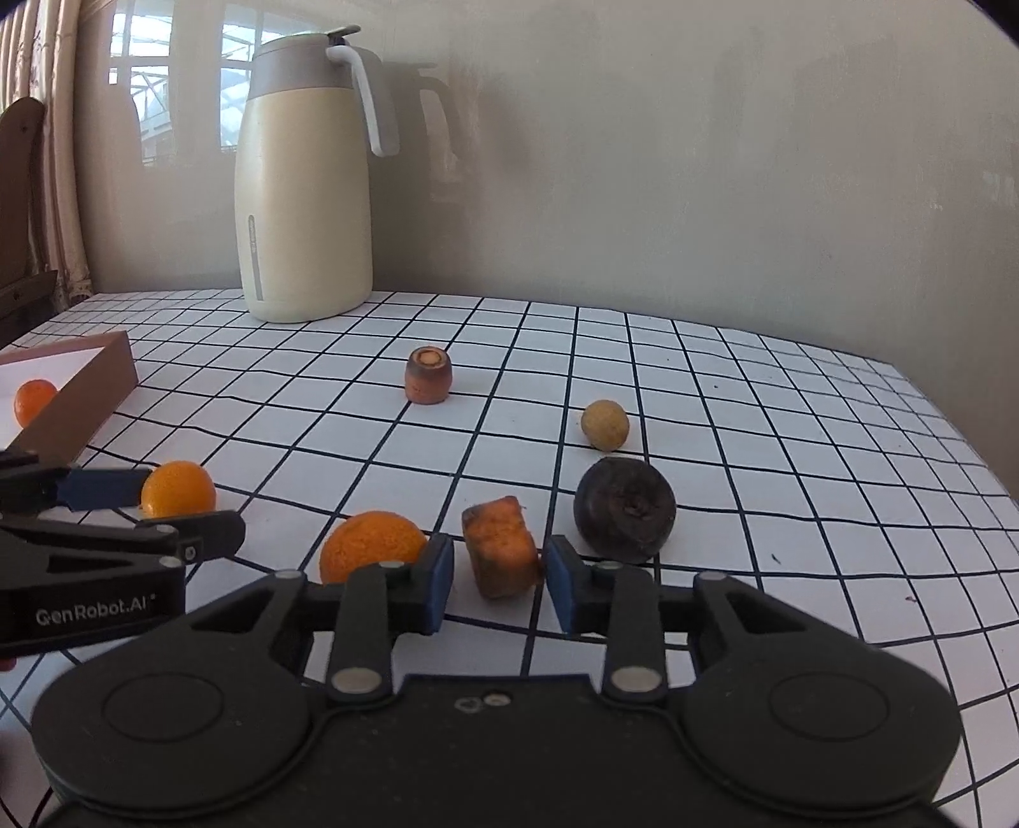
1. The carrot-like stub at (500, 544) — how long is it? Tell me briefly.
Maybe 3.3 cm.
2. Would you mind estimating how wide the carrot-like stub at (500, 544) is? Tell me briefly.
roughly 2.2 cm
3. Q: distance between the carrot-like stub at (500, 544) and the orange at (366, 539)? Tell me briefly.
Looks like 4.4 cm.
